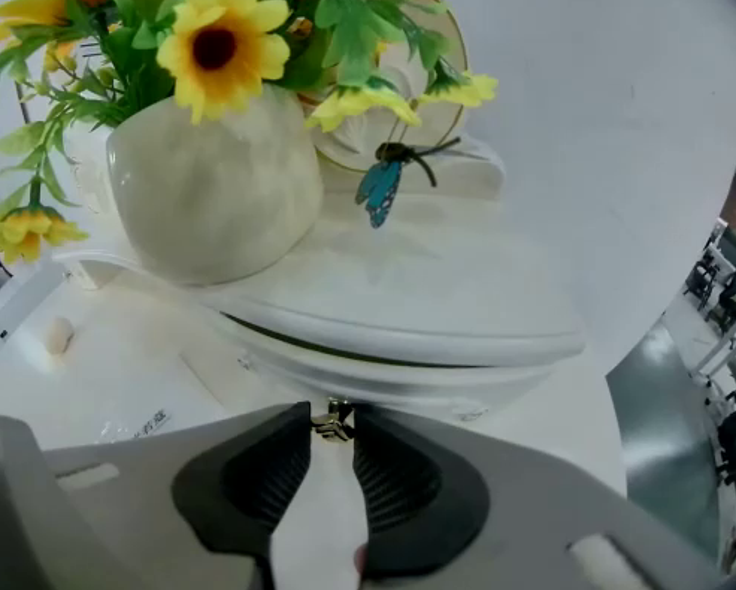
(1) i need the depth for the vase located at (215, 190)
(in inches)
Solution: 2.6
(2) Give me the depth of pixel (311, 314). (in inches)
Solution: 3.1
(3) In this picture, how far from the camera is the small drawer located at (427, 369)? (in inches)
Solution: 3.4
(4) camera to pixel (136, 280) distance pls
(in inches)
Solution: 9.5
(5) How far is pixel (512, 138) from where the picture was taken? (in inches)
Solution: 5.6
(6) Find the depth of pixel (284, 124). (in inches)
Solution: 3.2
